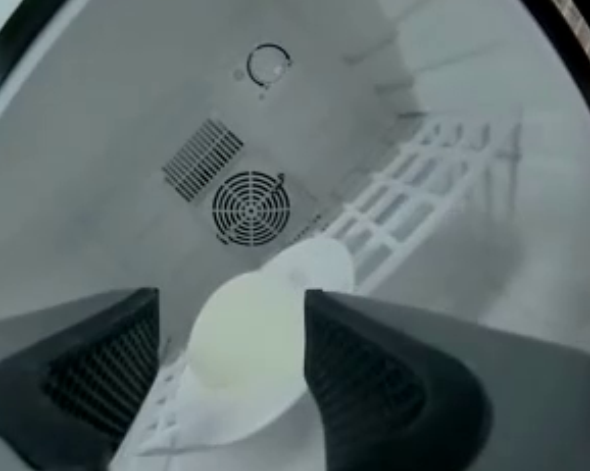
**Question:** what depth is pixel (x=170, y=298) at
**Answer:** Roughly 35.4 cm.

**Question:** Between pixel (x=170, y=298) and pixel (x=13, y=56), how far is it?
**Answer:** About 31.6 cm, straight-line.

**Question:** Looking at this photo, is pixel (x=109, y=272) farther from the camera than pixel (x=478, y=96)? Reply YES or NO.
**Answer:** YES

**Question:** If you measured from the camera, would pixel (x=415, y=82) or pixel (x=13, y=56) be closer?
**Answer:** I'd say pixel (x=13, y=56).

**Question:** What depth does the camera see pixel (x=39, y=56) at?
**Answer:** Its depth is about 8.1 cm.

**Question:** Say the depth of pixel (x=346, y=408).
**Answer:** Roughly 11.7 cm.

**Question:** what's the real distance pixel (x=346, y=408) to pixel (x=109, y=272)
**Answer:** I get 31.9 cm.

